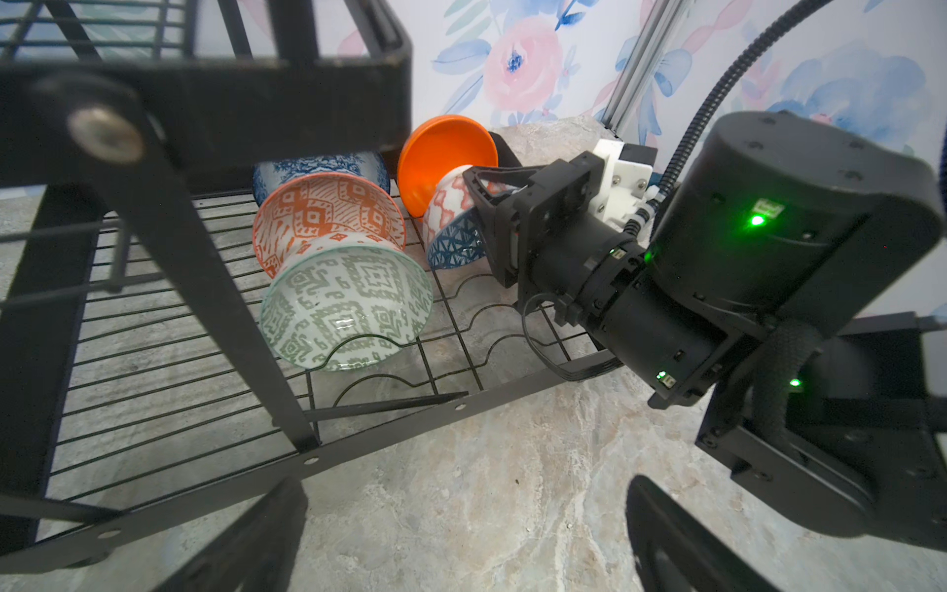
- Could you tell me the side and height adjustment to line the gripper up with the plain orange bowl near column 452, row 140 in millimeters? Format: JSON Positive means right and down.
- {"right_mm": -10, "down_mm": -76}
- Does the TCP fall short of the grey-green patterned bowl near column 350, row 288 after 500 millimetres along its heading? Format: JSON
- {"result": false}
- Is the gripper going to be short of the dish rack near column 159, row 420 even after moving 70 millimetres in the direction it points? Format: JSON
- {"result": true}
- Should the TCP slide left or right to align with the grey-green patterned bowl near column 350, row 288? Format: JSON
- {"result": "left"}
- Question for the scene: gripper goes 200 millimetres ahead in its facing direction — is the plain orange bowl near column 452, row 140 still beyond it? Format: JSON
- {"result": true}
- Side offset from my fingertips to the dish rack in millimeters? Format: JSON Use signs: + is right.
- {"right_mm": -225}
